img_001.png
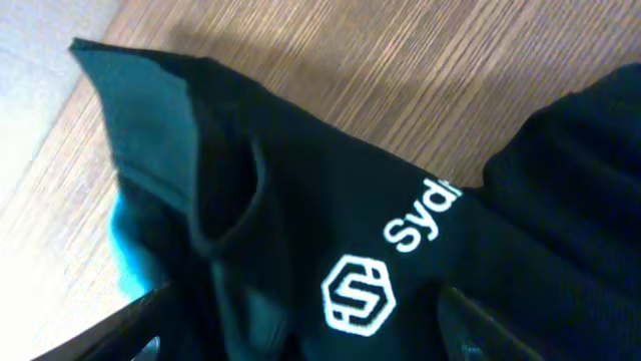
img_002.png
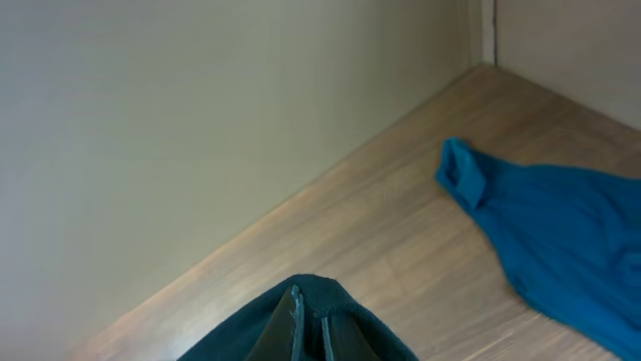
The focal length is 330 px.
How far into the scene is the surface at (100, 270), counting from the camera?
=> 75 cm.
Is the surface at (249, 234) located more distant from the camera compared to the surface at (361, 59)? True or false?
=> True.
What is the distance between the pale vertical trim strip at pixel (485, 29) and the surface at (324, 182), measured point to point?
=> 52 cm.
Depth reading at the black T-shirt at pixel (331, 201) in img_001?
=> 12 cm.
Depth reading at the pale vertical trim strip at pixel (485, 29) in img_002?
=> 75 cm.
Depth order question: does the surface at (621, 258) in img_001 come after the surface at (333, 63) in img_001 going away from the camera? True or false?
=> False.
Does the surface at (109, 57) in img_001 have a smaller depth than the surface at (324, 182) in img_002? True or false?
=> True.
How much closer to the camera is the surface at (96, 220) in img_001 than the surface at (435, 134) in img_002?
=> 54 cm.
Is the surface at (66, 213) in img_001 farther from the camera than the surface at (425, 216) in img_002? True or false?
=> False.
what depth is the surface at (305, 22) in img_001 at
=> 18 cm.
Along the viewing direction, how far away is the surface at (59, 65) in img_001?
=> 25 cm.
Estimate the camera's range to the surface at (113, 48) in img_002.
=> 50 cm.
